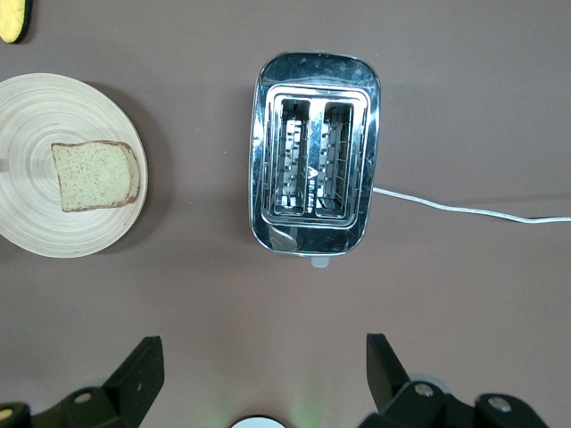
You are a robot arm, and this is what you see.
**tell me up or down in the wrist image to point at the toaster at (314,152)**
Up.

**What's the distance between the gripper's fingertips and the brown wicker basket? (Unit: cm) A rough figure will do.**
I'd need a view that shows the brown wicker basket, and this one doesn't.

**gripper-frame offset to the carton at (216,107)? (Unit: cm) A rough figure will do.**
There isn't a carton in this view.

